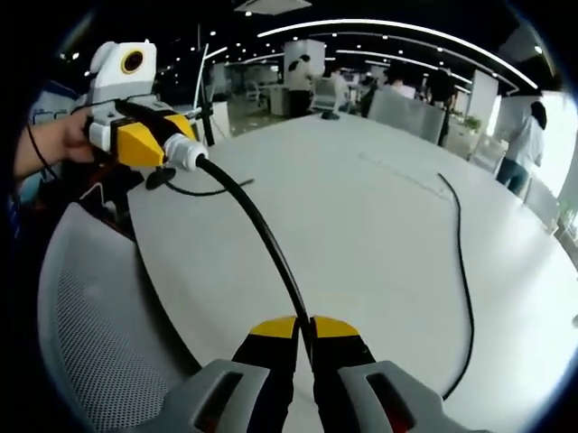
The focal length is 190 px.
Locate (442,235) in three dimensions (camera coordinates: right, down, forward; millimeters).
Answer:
(282, 23, 294)

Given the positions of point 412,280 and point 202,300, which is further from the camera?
point 412,280

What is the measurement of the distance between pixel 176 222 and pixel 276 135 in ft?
1.62

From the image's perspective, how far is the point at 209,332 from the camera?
18.1 cm

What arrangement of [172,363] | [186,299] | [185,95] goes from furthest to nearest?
[185,95], [186,299], [172,363]

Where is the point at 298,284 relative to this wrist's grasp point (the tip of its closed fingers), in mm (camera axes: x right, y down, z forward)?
(-3, 15, 109)

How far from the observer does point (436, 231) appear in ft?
0.99

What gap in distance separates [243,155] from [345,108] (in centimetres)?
271.1

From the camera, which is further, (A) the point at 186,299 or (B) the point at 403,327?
(A) the point at 186,299

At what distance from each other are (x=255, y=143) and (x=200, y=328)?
22.36 inches

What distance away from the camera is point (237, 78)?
12.587 ft

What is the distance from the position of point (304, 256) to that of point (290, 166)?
0.903 feet

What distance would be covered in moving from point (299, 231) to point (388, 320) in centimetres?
18.7

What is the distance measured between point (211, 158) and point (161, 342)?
50.8 cm

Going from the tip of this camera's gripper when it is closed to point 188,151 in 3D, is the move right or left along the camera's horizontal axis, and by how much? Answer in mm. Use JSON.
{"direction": "left", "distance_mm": 70}

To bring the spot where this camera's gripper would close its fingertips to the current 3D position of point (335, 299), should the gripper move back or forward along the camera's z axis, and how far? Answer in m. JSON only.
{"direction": "forward", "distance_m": 0.093}

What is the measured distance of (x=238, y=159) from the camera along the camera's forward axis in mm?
502

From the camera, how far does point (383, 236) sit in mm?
295

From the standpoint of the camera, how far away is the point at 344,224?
315 mm

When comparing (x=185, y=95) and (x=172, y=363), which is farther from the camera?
(x=185, y=95)

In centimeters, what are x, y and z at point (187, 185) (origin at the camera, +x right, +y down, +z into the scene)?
(-27.0, -9.5, 40.6)

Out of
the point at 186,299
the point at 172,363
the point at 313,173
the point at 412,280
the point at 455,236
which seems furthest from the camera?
the point at 313,173

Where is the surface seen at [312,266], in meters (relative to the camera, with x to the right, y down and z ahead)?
(0.020, 0.058, 0.254)

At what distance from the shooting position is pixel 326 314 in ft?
0.67

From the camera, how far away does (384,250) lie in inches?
10.77

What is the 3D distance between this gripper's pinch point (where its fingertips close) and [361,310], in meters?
0.12

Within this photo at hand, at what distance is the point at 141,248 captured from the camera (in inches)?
10.33
